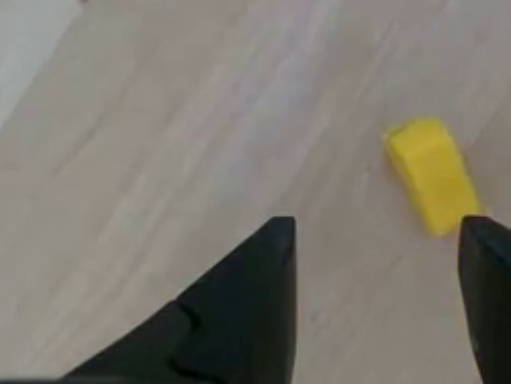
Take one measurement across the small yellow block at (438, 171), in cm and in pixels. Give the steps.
Physical size ≈ 1.9 cm
Edges: (407, 187), (460, 161)
Size in the image = √((460 − 407)² + (187 − 161)²) = 59 px
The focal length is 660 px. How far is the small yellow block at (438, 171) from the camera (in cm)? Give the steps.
Depth = focal length × physical size ÷ size in the image = 660 × 1.9 ÷ 59 = 21.3 cm
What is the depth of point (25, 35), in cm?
22.7
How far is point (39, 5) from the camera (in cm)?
22.8
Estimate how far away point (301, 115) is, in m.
0.233
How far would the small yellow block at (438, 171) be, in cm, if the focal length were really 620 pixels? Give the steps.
Depth = focal length × physical size ÷ size in the image = 620 × 1.9 ÷ 59 = 20.0 cm
